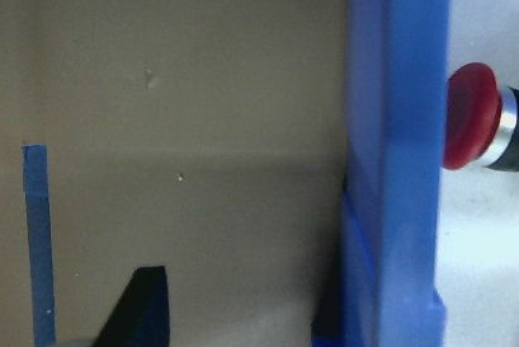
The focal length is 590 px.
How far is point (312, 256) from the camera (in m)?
0.258
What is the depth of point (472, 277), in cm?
24.8
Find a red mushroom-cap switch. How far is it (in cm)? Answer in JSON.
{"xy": [473, 95], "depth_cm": 19.7}
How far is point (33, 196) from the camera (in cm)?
24.7
